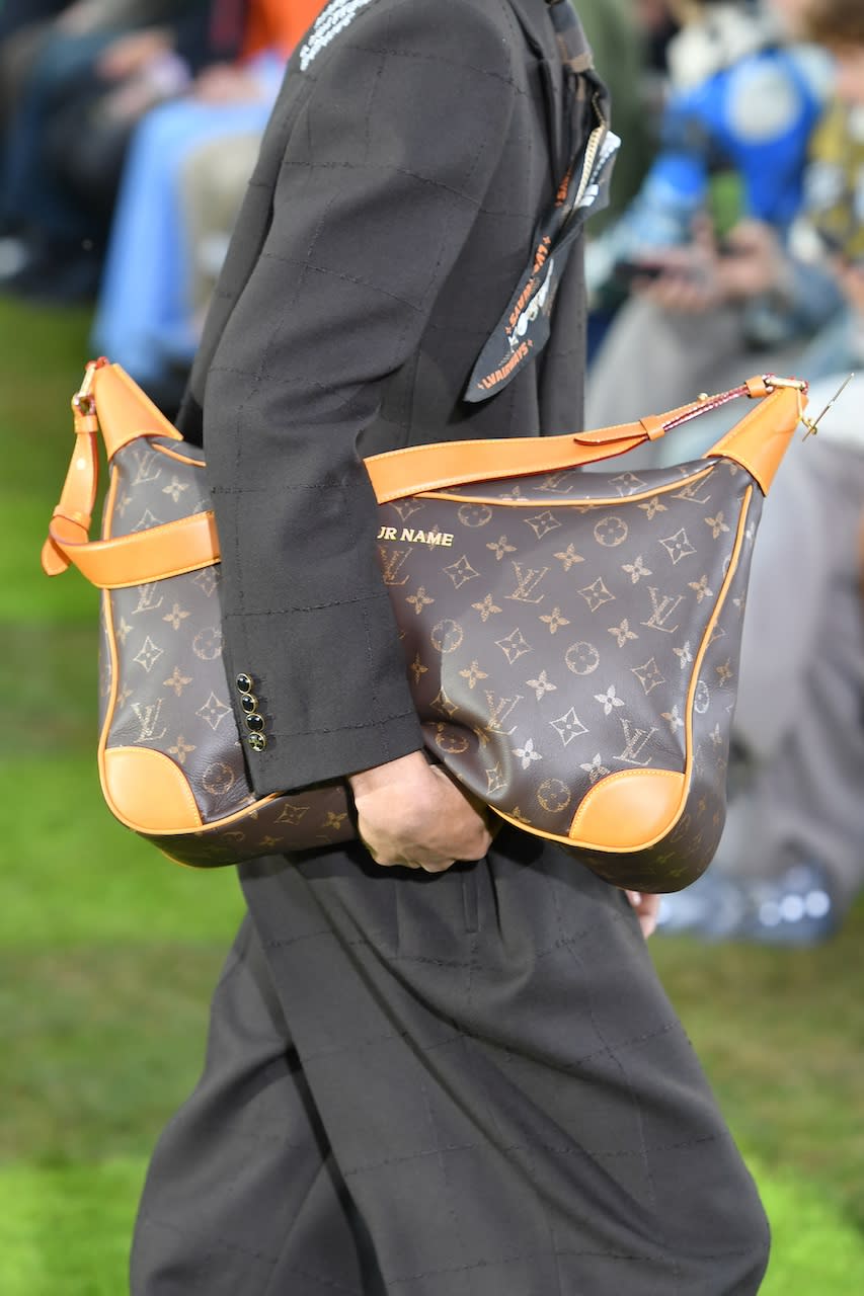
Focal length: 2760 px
The camera depth at the monogram canvas handbag is 193cm.
In real life, the monogram canvas handbag is about 45cm long.
